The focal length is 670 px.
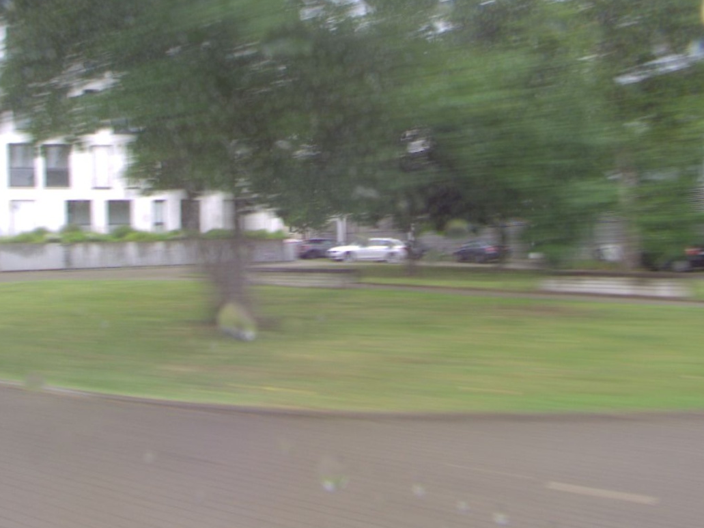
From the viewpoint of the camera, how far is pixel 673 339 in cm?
879

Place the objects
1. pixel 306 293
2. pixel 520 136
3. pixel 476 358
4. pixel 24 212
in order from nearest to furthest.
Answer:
pixel 476 358, pixel 520 136, pixel 306 293, pixel 24 212

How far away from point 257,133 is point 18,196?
30151 millimetres

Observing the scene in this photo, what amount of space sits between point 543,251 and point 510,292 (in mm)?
5167

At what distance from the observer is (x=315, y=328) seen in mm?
9976

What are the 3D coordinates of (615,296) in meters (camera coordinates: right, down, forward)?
(5.69, 0.69, 15.10)

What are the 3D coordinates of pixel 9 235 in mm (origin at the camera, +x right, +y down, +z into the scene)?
(-17045, -1349, 32024)

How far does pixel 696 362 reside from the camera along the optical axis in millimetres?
7239

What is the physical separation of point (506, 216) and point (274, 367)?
22.8ft

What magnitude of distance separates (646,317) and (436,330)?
341 cm

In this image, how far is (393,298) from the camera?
44.9ft

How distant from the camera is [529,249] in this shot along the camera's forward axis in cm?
1128

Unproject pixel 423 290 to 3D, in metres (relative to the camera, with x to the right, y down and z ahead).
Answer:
(1.67, 0.62, 16.30)

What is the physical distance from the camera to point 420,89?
670cm

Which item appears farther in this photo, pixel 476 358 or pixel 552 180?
pixel 552 180

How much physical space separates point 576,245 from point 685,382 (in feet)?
18.4

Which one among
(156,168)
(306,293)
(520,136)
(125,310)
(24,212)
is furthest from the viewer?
(24,212)

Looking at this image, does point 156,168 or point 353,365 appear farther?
point 156,168

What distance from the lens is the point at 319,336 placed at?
9260 mm

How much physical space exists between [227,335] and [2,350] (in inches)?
116

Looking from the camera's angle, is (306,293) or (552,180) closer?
(552,180)

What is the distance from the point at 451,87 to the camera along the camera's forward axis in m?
6.63

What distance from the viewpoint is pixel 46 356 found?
25.4 ft
